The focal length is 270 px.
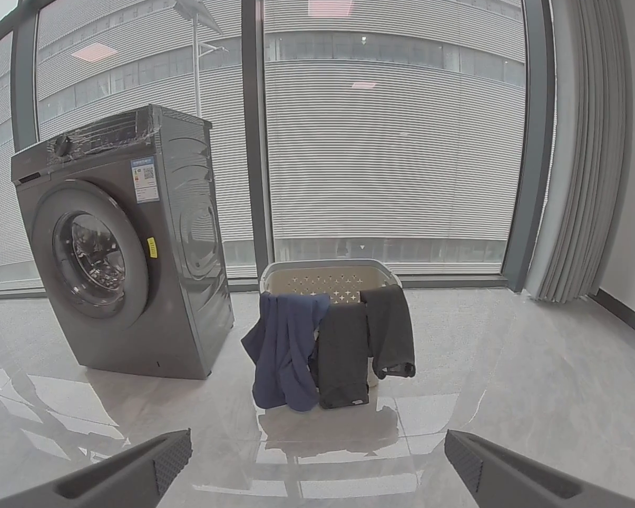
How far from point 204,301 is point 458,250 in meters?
1.383

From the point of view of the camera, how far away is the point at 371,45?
3.861ft

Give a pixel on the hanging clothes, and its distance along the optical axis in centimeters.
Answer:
[327,347], 66.4 centimeters

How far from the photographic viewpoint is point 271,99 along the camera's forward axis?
4.120 ft

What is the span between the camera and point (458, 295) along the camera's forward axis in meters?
1.407

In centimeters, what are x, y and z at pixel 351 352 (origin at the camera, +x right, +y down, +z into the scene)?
(8.8, 25.2, 67.3)

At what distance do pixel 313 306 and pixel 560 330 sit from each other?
127.3cm

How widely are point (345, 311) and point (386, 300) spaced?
10.3cm

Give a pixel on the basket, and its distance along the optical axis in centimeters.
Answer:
(330,282), 91.5 centimeters

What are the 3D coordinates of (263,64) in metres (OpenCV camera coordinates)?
(-0.248, -0.917, 1.191)

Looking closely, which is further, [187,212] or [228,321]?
[228,321]

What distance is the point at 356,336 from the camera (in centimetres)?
67.3

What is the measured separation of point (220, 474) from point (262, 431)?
0.164 metres

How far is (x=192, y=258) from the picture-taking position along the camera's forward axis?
779 millimetres

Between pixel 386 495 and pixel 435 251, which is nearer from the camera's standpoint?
pixel 386 495

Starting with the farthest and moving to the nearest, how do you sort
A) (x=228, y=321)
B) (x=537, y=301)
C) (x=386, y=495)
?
(x=537, y=301) > (x=228, y=321) > (x=386, y=495)

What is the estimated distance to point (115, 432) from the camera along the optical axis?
57.9 centimetres

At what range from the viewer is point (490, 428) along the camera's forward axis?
60.3 cm

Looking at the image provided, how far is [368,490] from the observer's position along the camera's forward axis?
0.473 m
